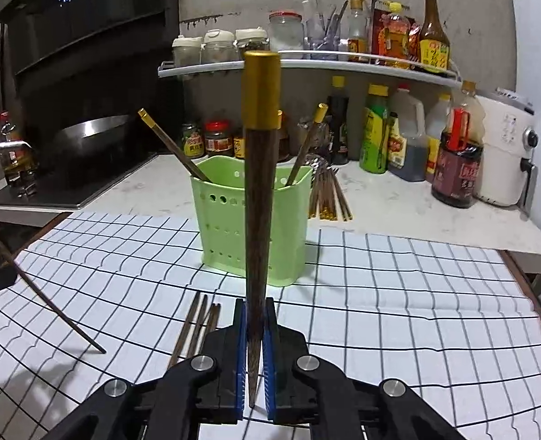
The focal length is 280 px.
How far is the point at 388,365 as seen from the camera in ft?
0.772

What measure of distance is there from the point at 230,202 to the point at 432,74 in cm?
61.9

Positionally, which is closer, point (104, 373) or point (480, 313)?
point (104, 373)

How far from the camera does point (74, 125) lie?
2.834ft

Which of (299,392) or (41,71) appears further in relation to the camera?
(41,71)

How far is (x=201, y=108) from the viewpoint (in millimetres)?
812

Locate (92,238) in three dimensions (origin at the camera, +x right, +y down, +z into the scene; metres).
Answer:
(-0.324, 0.029, 0.437)

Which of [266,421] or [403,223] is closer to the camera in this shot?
[266,421]

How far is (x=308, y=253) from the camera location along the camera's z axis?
1.337 ft

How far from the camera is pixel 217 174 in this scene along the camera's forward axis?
0.384 meters

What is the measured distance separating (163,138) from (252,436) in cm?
29.3

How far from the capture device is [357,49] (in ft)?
1.921

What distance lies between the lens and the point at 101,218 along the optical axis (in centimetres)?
51.0

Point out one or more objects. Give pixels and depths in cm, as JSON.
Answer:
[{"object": "dark wooden chopstick", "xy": [260, 210], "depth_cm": 6.7}]

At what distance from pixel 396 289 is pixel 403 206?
28.0cm

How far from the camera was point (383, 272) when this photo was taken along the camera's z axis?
1.196 ft

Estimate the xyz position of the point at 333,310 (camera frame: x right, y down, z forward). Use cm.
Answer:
(7.4, 10.3, 30.5)

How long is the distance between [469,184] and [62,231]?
89.4 centimetres
